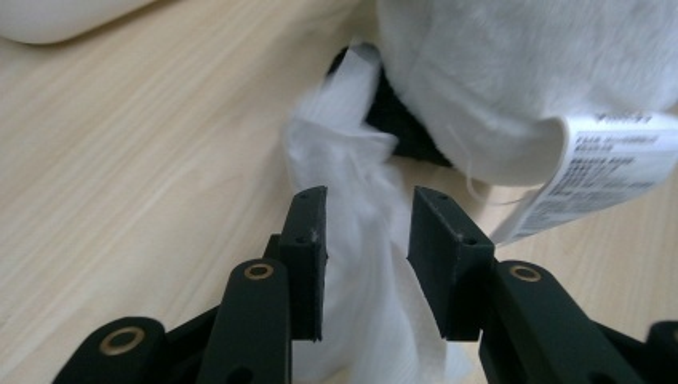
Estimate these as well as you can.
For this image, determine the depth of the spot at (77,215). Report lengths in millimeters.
166 millimeters from the camera.
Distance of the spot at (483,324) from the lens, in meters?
0.075 meters from the camera.
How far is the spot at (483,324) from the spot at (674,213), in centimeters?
Roughly 20.2 centimeters.
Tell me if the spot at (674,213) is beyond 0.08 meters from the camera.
Yep.
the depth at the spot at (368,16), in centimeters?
The depth is 23.3 centimeters.
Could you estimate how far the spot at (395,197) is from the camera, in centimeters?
Estimated at 17.8 centimeters.
